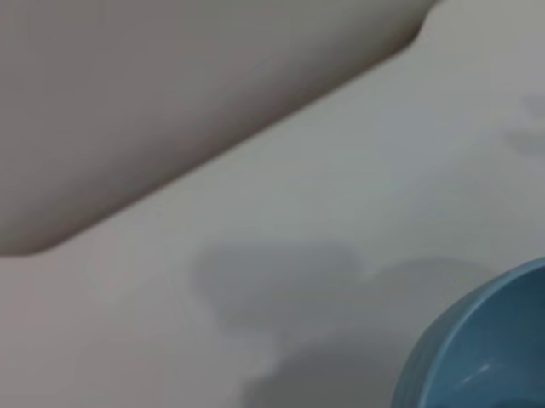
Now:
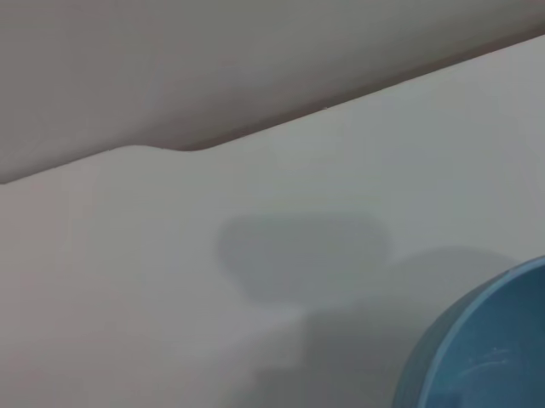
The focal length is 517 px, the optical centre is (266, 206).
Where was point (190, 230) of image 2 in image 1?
[40, 346]
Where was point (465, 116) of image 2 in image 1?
[301, 176]
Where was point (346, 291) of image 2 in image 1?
[202, 379]
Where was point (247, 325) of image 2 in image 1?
out of view
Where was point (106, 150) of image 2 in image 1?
out of view
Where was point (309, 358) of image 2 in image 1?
out of view
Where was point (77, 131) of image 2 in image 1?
out of view
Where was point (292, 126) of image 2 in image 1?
[138, 214]
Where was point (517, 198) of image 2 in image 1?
[355, 249]
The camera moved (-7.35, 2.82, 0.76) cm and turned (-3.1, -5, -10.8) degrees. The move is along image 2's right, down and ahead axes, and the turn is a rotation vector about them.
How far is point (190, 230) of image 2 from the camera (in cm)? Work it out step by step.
Same point in image 1: (40, 346)
Lens distortion: small
Without the rotation = (40, 346) rotated by (3.1, 5, 10.8) degrees = (75, 274)
Shift in x = 75 - 190 = -115 px
Pixels from centre = 75 - 266 = -191 px
Depth = (focal length * move right - pixels from centre * move ahead) / shift = (517 * (-7.35) - (-191) * 0.76) / (-115) = (-3799.95 - (-145.16)) / (-115) = -3654.79 / (-115) = 31.8 cm
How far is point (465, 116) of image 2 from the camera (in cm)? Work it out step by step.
Same point in image 1: (301, 176)
Lens distortion: small
Without the rotation = (301, 176) rotated by (3.1, 5, 10.8) degrees = (354, 159)
Shift in x = 354 - 465 = -111 px
Pixels from centre = 354 - 266 = 88 px
Depth = (focal length * move right - pixels from centre * move ahead) / shift = (517 * (-7.35) - 88 * 0.76) / (-111) = (-3799.95 - 66.88) / (-111) = -3866.83 / (-111) = 34.8 cm
